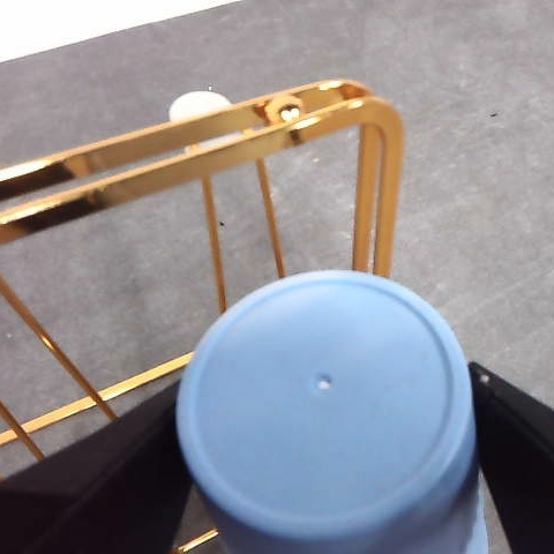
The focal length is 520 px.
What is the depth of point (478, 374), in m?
0.125
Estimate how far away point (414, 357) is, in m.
0.098
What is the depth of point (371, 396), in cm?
9.4
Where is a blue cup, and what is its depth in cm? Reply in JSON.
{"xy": [327, 424], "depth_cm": 9.1}
